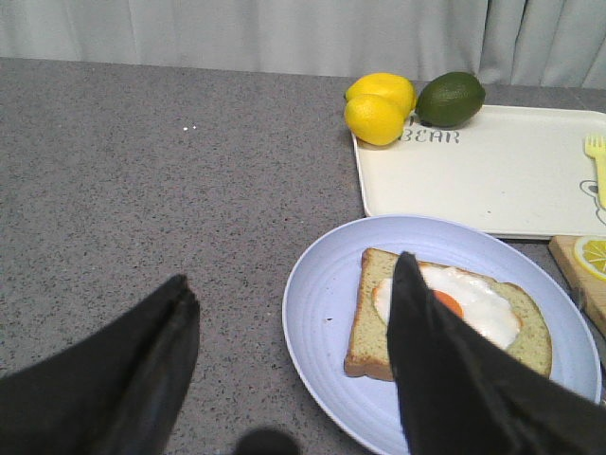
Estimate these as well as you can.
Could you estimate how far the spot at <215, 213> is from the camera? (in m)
0.462 m.
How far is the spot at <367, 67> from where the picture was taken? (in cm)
72.9 cm.
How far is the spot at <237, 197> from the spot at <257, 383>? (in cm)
20.8 cm.
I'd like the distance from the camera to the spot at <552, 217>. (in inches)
19.1 in.
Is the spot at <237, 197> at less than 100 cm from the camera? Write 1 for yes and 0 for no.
1
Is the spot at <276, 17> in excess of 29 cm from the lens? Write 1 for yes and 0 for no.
1
